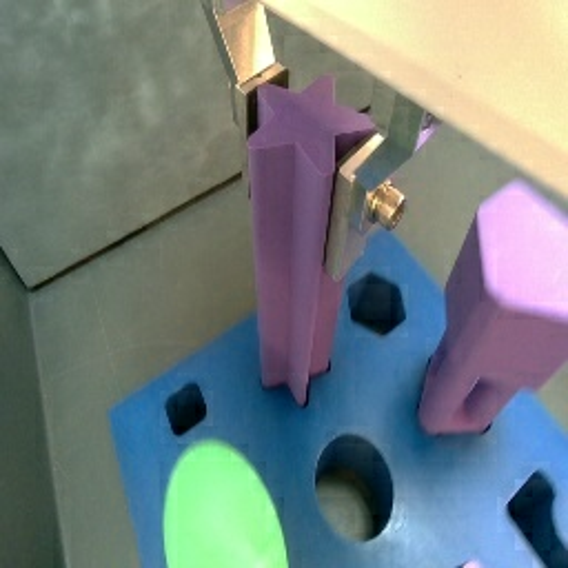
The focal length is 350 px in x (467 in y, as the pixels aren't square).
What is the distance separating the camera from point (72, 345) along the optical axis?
30.0 cm

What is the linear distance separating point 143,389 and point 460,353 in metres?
0.184

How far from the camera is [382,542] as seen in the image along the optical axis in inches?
7.01

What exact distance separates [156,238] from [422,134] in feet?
1.031

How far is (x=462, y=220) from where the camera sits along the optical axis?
359 mm

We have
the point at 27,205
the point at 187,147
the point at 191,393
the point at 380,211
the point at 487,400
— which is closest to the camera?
the point at 380,211

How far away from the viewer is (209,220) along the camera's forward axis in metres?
0.370

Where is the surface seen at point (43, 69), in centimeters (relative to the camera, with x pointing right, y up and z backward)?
(-21.5, 14.9, -31.6)

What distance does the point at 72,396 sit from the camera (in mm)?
277

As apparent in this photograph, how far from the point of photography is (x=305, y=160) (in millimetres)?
109

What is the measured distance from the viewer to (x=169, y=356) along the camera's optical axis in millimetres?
292

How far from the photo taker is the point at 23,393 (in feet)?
0.853

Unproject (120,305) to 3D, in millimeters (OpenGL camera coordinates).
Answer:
(-144, -13, -319)

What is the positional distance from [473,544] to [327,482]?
0.089 m

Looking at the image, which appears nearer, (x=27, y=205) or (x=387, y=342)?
(x=387, y=342)

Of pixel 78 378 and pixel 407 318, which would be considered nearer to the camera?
pixel 407 318

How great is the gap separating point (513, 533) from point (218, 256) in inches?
10.74

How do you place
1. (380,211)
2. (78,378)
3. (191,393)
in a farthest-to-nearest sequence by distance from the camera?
1. (78,378)
2. (191,393)
3. (380,211)

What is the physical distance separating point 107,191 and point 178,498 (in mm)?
310

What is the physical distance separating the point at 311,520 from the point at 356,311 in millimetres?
136

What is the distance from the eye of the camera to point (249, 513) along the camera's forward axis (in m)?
0.090

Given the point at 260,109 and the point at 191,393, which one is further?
the point at 191,393

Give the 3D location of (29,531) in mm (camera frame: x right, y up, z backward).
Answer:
(-150, -112, -209)
